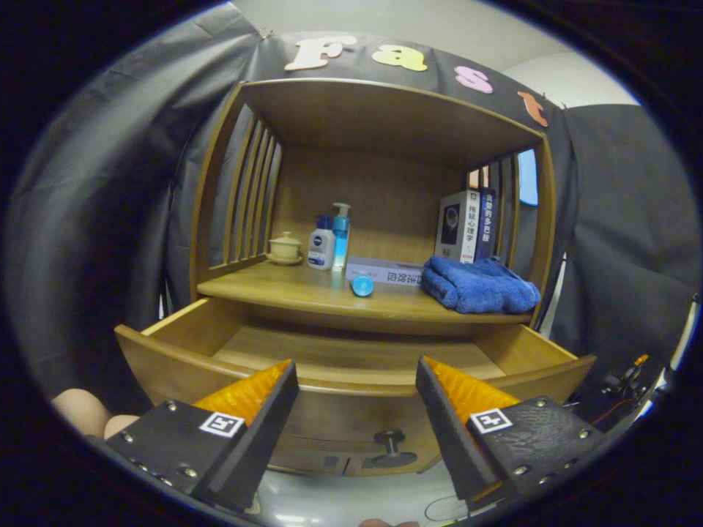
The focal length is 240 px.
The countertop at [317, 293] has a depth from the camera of 0.356 m.
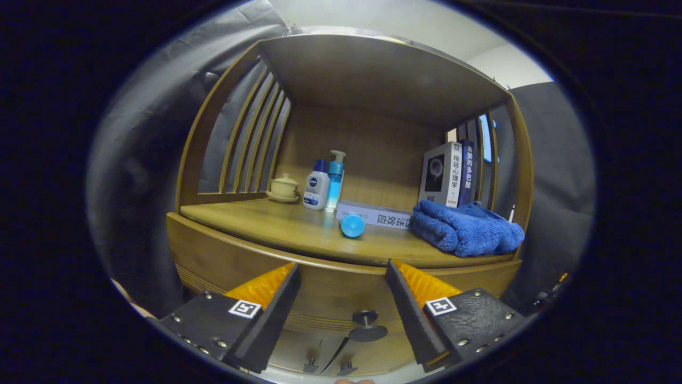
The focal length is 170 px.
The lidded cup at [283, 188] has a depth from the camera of 0.419 m.
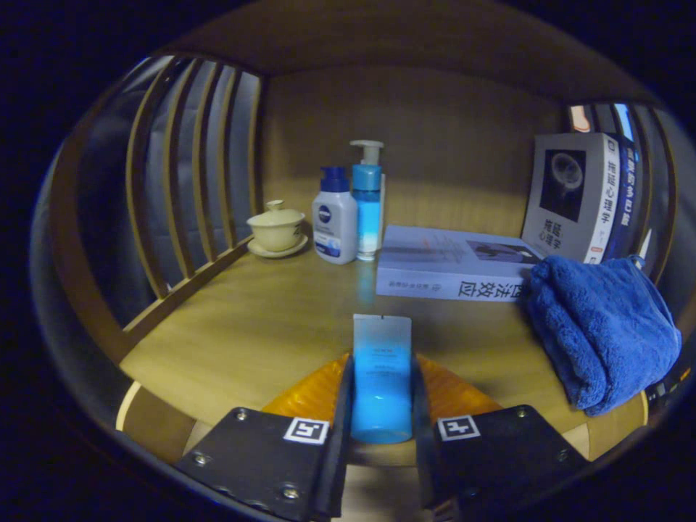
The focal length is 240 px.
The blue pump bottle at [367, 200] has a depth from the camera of 0.293 m.
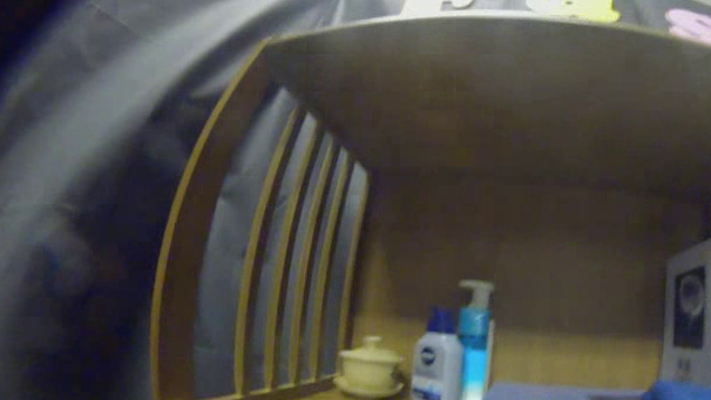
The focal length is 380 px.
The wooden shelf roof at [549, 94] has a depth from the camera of 0.354 m.
